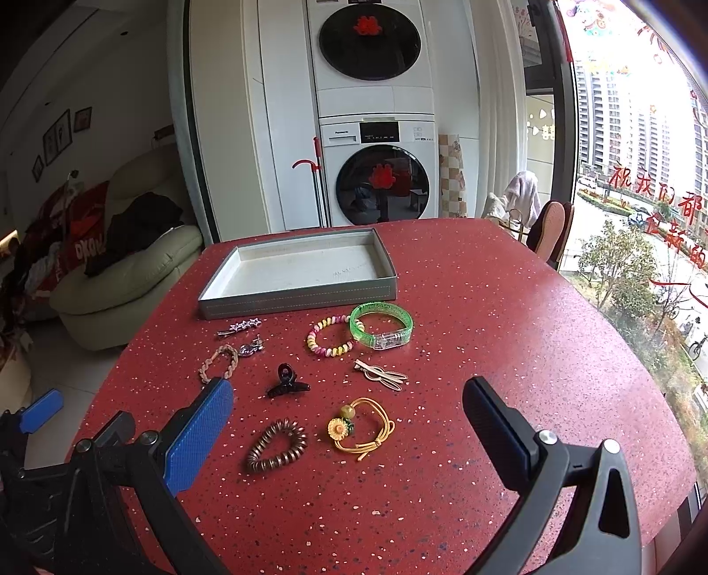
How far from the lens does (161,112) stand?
1346 millimetres

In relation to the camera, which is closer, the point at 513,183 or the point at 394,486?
the point at 394,486

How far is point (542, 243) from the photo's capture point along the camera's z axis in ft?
2.473

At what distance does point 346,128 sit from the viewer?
1150 mm

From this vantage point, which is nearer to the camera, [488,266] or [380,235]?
[488,266]

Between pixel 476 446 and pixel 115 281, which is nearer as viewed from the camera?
pixel 476 446

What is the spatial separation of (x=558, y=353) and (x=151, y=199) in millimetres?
1711

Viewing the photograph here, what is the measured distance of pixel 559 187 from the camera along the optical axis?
0.851 metres

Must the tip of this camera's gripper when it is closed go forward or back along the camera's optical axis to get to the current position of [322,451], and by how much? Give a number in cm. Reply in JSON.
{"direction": "forward", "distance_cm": 7.5}

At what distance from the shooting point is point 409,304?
36.8cm

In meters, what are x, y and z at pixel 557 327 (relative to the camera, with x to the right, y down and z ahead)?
(0.286, 0.034, 0.286)

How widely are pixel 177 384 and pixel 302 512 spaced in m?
0.217

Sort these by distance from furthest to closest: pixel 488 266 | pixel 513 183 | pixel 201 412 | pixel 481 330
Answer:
pixel 513 183 → pixel 488 266 → pixel 481 330 → pixel 201 412

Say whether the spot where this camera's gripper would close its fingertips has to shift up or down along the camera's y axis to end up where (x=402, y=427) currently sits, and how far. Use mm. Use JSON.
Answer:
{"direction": "down", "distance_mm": 73}

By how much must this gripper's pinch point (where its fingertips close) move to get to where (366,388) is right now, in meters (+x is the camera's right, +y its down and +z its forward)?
(0.018, 0.049, 0.129)

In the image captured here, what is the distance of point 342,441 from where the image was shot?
8.32 inches

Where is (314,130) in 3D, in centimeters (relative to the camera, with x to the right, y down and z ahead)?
(-16.4, -87.1, 117.7)

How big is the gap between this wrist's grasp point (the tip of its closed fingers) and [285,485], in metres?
0.130

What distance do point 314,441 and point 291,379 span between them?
67 mm

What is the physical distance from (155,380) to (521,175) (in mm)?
1187

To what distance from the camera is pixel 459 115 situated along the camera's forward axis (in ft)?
3.971

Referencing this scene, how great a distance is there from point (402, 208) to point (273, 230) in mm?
693

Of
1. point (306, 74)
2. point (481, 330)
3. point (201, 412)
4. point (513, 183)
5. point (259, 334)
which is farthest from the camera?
point (306, 74)

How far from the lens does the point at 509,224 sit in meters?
0.863

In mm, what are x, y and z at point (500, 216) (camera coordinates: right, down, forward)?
(568, -313, 854)

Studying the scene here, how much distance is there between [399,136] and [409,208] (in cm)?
40.3

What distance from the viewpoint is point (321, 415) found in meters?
0.236
